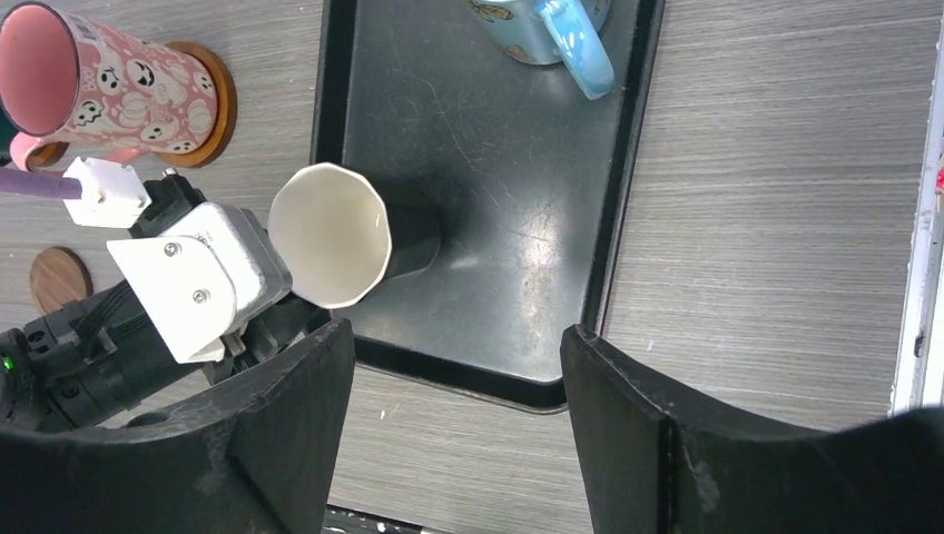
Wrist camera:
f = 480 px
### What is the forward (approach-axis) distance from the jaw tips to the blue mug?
approx. 0.16 m

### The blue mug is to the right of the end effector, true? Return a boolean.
true

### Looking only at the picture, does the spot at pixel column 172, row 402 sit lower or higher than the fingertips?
lower

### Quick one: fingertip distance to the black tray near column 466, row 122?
approx. 0.25 m

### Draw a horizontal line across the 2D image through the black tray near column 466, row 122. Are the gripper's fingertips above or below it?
below

